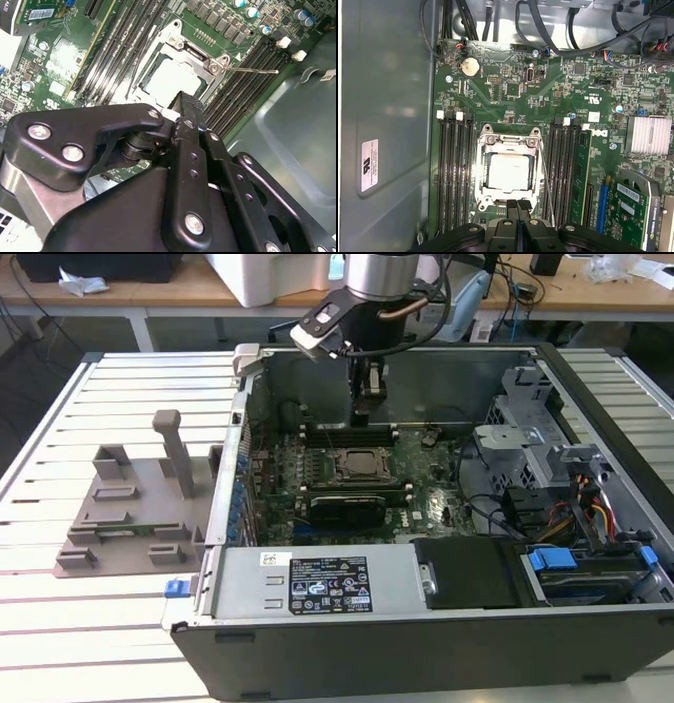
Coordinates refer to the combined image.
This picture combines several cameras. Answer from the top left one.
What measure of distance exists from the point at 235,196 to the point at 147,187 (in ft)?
0.105

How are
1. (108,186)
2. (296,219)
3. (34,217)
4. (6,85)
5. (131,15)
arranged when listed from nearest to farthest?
(34,217) < (296,219) < (131,15) < (6,85) < (108,186)

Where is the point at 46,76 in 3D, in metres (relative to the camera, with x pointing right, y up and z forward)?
(-0.120, 0.049, 0.233)

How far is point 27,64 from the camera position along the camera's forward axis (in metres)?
0.226

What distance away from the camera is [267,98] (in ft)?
0.805

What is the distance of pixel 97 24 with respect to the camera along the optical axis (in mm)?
211

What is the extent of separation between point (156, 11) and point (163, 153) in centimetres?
14.4

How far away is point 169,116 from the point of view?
0.450 ft

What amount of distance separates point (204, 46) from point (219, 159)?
14.4cm

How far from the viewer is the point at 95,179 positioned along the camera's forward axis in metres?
0.311

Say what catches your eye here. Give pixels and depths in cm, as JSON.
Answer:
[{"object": "cpu", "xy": [171, 80], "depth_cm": 22.8}]

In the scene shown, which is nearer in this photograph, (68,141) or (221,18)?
(68,141)

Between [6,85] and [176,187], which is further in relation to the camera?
[6,85]

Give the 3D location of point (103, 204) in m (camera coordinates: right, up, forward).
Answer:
(-0.018, -0.022, 0.067)

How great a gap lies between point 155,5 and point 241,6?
7.6cm

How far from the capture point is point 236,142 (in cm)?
26.1

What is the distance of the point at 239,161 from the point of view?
0.398ft

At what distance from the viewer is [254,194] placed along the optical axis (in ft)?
0.303
